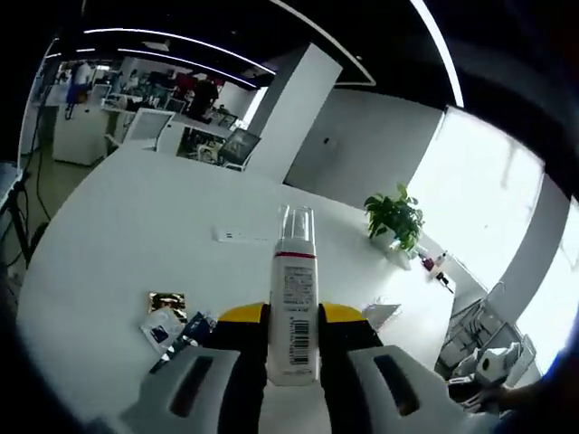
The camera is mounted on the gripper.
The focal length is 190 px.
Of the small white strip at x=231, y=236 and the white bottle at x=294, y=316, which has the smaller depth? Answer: The white bottle.
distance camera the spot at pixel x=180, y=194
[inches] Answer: 20.4in.
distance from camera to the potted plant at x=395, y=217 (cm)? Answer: 88.4cm.
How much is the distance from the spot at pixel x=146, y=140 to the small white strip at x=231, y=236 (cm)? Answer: 146.8cm.
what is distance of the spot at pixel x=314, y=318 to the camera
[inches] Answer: 3.6in.
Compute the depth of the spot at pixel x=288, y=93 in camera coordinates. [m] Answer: 2.356m.
